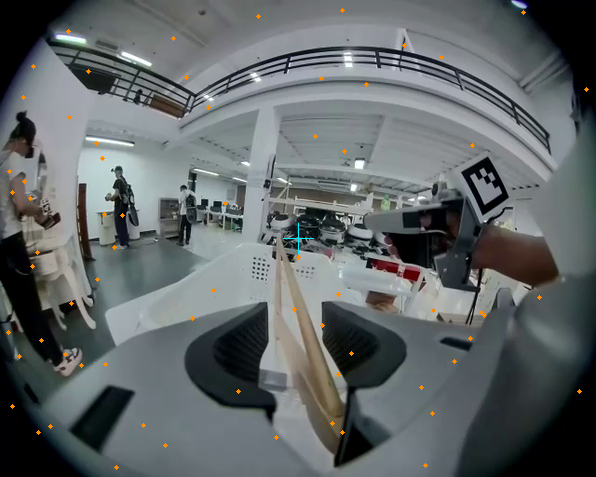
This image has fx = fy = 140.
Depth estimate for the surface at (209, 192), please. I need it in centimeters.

501

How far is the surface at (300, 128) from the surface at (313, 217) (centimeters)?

191

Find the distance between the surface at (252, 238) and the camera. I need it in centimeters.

176

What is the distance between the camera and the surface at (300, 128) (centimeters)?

226

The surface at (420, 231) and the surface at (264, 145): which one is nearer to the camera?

surface at (420, 231)

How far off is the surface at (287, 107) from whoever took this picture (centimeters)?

140

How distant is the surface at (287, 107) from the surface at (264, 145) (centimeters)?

60

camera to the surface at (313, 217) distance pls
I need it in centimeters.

167

